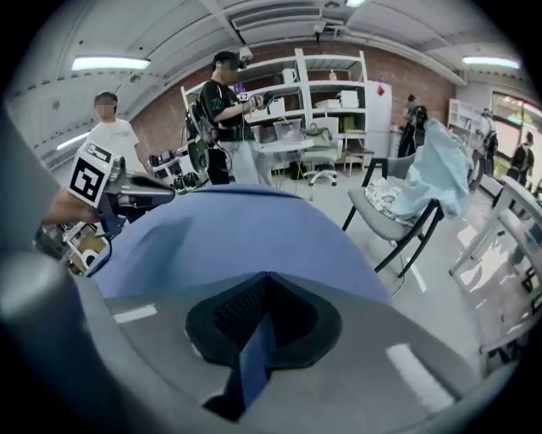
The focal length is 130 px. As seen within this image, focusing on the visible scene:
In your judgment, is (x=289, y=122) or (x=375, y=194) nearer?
(x=375, y=194)

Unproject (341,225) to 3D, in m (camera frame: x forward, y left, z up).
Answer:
(1.102, -0.676, -0.100)

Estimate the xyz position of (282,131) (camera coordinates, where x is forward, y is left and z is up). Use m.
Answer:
(1.819, -0.209, 1.302)

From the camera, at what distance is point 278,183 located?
1.989m

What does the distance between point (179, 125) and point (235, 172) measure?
3024 millimetres

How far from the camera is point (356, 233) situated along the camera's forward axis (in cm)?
99.7

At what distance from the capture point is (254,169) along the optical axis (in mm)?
1144

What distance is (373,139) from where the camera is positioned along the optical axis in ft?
5.544

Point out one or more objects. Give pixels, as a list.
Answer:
- tablecloth [237, 228]

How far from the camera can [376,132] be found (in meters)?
1.607

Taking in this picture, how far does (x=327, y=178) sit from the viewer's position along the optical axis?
1.873 meters

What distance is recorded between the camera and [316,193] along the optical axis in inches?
62.38

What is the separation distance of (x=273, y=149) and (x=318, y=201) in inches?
31.86

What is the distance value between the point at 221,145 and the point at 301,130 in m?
1.332

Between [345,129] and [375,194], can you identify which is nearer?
[375,194]

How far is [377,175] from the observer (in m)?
1.750

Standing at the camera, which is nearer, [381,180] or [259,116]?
[381,180]

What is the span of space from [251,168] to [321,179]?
4.074 feet
